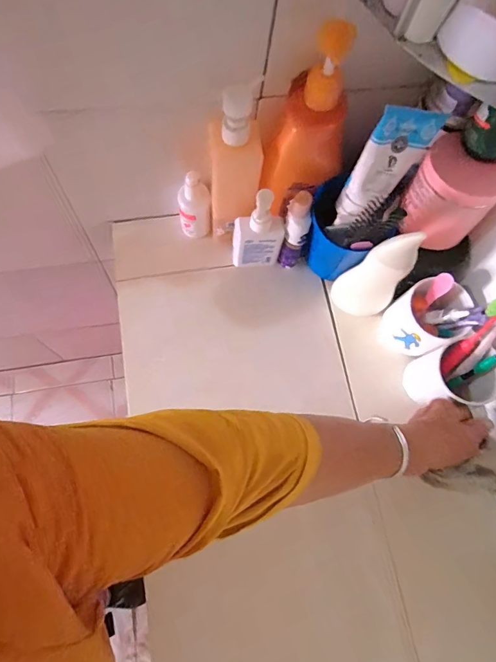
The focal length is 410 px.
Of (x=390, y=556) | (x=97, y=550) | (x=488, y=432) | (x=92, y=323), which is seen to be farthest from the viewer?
(x=92, y=323)

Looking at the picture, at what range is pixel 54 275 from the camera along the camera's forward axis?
74.2 cm

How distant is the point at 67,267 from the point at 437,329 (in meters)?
0.613

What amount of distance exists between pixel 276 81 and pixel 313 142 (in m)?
0.075

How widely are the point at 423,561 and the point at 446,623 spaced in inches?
2.90

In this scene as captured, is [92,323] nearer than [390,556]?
No

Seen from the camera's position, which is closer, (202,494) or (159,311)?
(202,494)

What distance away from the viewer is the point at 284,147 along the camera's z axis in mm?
448

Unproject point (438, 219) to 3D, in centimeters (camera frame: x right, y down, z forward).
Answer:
(20.6, -12.2, 45.1)

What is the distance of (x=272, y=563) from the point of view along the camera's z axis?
65.3cm

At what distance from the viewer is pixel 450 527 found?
0.600 meters

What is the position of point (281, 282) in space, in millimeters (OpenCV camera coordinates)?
(47, -70, 584)

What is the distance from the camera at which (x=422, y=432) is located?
42.0cm

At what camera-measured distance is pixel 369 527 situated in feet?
2.114

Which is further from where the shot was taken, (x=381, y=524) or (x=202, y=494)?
(x=381, y=524)

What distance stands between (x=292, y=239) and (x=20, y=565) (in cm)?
45.9

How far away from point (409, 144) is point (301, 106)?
118mm

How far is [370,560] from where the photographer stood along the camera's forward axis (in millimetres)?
617

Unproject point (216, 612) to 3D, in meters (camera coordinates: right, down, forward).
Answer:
(-0.049, 0.420, 0.607)

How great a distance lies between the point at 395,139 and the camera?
0.415 meters

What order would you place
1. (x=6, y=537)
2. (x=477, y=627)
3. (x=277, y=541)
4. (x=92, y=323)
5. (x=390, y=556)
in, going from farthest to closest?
(x=92, y=323), (x=277, y=541), (x=390, y=556), (x=477, y=627), (x=6, y=537)

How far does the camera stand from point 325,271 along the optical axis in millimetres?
595

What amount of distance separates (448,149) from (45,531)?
1.602 feet
